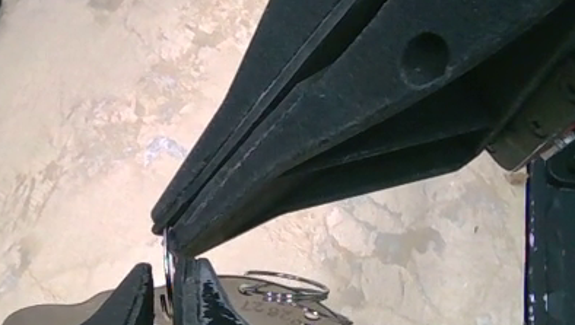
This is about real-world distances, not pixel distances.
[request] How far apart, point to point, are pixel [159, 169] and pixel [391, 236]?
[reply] Roughly 188 mm.
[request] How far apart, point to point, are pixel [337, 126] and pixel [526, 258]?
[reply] Roughly 363 mm.
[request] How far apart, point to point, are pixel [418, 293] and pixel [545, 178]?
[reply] Roughly 130 mm.
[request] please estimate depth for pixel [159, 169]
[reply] Roughly 502 mm.
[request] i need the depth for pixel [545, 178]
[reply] Roughly 472 mm.
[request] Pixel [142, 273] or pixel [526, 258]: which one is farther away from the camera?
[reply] Pixel [526, 258].
